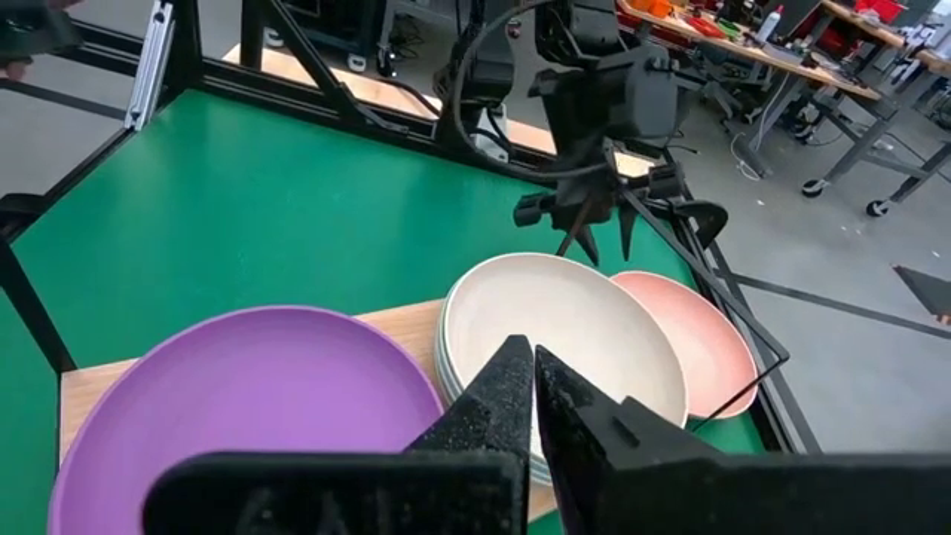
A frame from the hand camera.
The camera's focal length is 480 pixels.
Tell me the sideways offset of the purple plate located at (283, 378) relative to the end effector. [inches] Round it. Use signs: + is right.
-6
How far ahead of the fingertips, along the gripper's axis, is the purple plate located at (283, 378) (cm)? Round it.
18
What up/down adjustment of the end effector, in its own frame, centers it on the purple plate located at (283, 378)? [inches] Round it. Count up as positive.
-5
